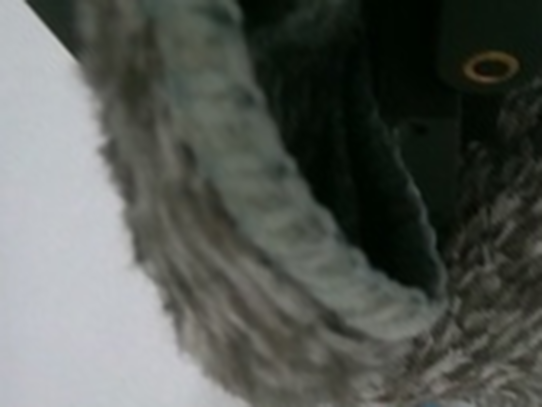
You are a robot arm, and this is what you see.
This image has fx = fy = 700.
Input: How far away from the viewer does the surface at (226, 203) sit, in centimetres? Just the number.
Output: 6.6
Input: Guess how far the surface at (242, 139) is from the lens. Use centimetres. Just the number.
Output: 6.3
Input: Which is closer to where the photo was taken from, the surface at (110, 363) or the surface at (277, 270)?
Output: surface at (277, 270)
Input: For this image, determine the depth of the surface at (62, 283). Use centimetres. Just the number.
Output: 22.1
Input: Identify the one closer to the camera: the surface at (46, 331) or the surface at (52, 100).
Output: surface at (52, 100)
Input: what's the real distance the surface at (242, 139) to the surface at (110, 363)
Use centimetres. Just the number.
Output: 17.8
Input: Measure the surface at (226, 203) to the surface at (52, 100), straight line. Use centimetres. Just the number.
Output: 14.6
